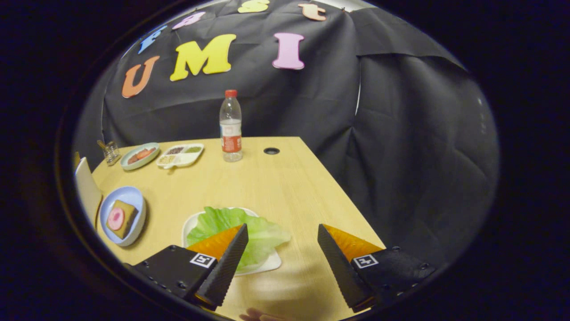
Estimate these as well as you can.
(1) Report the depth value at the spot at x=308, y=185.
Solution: 14.0 in.
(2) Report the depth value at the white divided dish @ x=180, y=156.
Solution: 15.4 in.
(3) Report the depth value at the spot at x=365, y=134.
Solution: 27.1 in.
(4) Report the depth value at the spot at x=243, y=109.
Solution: 26.3 in.
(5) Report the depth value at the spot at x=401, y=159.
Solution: 19.6 in.
